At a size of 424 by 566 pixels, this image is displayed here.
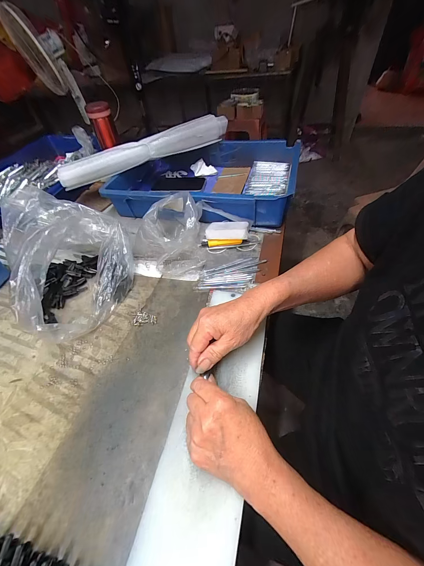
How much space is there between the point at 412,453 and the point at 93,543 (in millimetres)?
297

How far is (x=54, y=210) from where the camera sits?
417 mm

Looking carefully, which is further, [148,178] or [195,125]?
[148,178]

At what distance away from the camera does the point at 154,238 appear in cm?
42.6

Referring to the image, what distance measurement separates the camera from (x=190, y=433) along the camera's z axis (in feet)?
0.791

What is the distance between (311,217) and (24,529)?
62.20 inches

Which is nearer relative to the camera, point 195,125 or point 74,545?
point 74,545

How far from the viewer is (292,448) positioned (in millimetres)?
356

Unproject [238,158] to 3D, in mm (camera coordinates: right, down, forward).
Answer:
(72, -339, 653)

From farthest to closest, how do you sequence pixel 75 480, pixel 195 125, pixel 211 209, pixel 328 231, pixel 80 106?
pixel 80 106
pixel 328 231
pixel 195 125
pixel 211 209
pixel 75 480

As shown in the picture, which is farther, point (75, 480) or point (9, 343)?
point (9, 343)

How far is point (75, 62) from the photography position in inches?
61.01

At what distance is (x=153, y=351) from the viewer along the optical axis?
1.173ft

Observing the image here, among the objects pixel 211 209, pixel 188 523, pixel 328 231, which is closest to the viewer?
pixel 188 523

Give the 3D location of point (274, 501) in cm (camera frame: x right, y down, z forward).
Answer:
(5.3, 18.5, 20.4)

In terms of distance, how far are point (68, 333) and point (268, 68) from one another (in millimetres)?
1692

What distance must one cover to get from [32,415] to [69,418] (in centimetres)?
5.3

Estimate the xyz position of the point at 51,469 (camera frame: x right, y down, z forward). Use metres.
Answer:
(-0.184, 0.213, 0.274)

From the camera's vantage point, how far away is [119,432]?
0.291 metres

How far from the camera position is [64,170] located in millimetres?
529

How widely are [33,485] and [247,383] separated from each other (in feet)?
0.865

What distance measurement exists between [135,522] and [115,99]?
2250 millimetres

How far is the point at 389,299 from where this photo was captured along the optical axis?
0.227 meters
